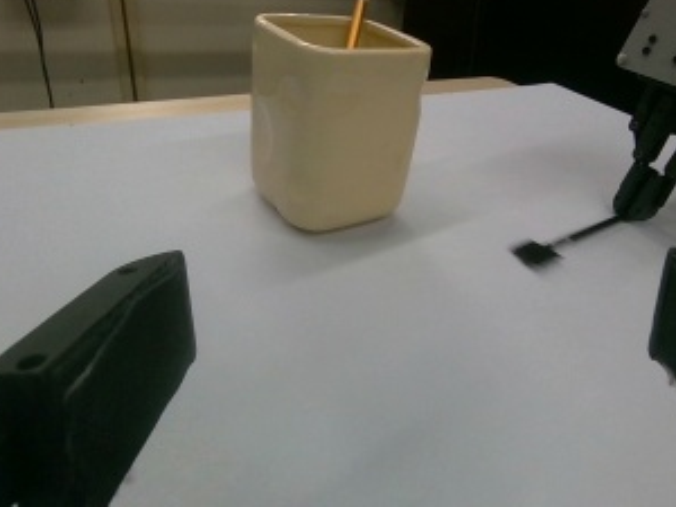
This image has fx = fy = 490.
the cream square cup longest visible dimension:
13.6 cm
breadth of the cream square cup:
9.6 cm
